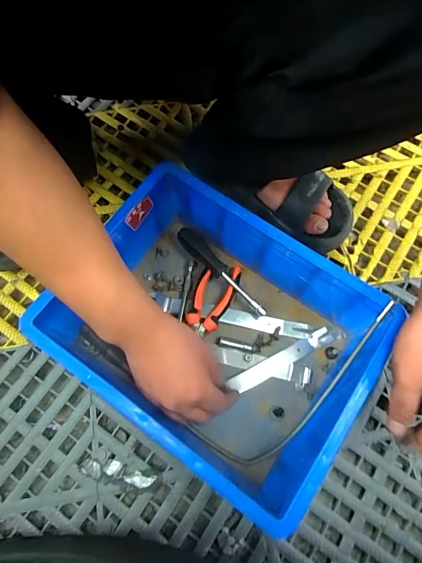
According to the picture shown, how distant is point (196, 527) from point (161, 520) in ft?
0.144

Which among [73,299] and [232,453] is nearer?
[73,299]

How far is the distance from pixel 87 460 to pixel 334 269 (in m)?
0.387

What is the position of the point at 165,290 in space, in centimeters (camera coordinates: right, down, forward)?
(-6.5, 1.3, 51.9)

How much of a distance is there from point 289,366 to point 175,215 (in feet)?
0.904

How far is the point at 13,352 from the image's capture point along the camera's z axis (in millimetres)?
499

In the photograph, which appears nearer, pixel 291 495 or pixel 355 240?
pixel 291 495

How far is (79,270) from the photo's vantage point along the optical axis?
1.014 feet

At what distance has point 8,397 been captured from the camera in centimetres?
48.2

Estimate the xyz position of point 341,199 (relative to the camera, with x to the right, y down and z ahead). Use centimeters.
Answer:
(19.9, -12.5, 54.4)

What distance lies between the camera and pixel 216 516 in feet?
1.442

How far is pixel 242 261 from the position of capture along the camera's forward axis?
51.7 cm

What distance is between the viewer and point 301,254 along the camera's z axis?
16.21 inches

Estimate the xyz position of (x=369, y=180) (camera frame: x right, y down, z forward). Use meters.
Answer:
(0.266, -0.170, 0.600)

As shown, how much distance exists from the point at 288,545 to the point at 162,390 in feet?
0.868

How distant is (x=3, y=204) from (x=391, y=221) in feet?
1.756

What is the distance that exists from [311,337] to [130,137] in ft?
1.484

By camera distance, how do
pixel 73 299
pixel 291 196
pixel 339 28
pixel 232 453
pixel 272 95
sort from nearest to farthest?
1. pixel 339 28
2. pixel 272 95
3. pixel 73 299
4. pixel 232 453
5. pixel 291 196

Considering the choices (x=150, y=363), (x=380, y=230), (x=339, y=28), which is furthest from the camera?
(x=380, y=230)

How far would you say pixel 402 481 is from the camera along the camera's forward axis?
17.86 inches

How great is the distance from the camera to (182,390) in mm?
355

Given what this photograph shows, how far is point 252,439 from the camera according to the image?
1.490 feet

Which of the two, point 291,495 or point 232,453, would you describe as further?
point 232,453
